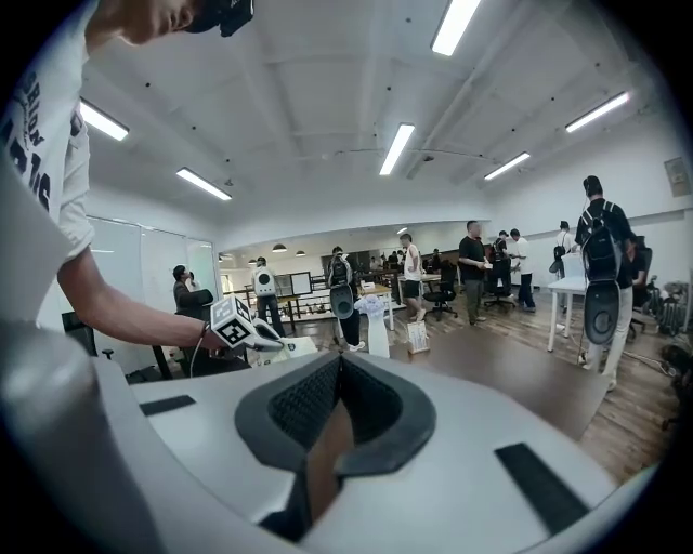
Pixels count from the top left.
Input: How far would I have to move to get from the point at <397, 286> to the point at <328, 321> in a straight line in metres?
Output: 1.94
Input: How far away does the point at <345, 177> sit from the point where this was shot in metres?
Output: 3.83
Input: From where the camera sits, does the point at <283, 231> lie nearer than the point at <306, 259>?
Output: Yes
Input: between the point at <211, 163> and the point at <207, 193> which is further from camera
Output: point at <207, 193>
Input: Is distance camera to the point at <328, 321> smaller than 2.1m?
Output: No
